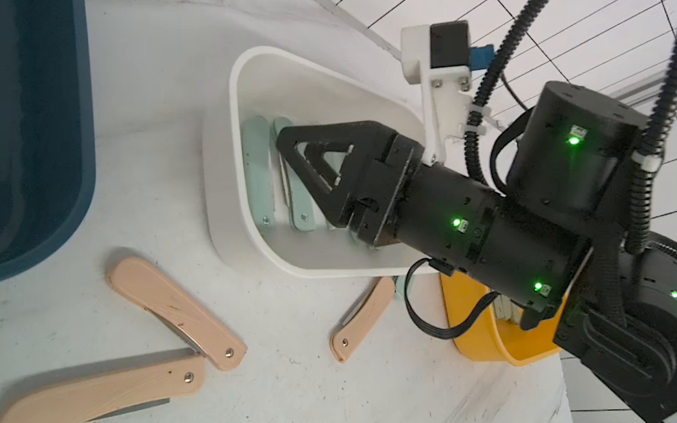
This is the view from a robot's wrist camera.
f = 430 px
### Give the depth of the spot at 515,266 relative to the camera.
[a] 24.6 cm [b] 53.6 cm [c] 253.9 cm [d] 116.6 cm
[a] 24.6 cm

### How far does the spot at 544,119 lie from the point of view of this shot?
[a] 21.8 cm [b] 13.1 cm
[a] 21.8 cm

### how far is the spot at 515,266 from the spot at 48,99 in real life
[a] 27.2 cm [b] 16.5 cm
[a] 27.2 cm

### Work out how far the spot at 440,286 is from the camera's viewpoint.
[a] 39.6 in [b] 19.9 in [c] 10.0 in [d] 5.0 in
[b] 19.9 in

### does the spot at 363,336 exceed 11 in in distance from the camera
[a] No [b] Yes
[b] Yes

